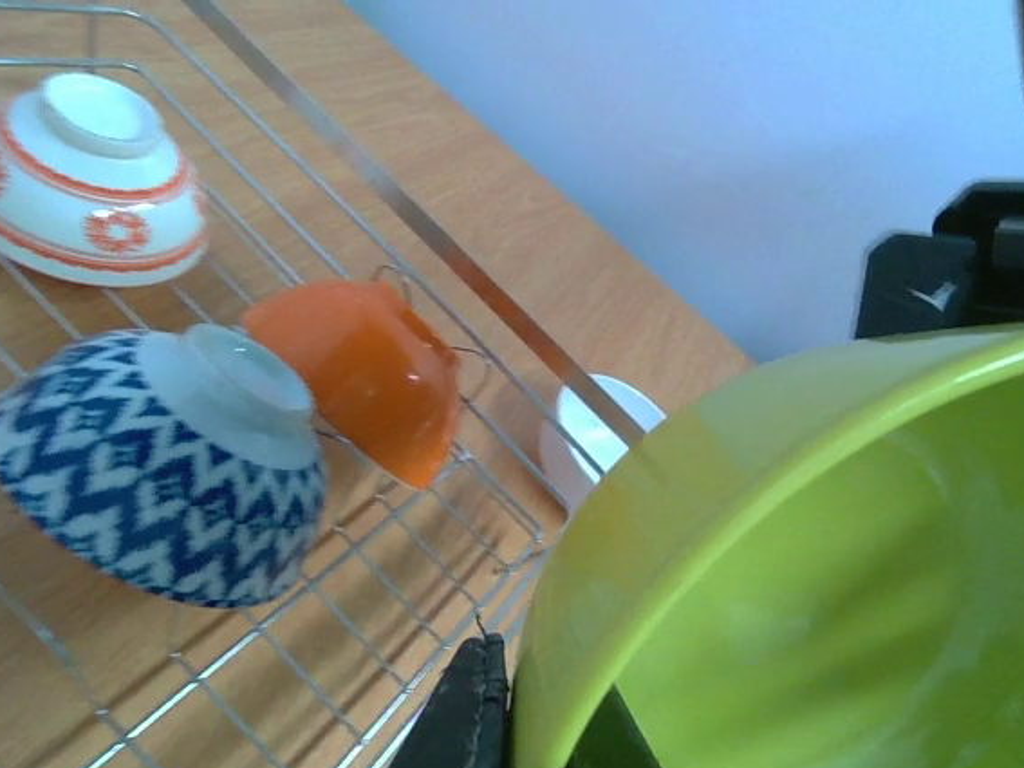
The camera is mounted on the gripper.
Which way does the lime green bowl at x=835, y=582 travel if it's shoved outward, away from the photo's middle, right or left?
Right.
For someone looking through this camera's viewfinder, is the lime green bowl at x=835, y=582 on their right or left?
Right.
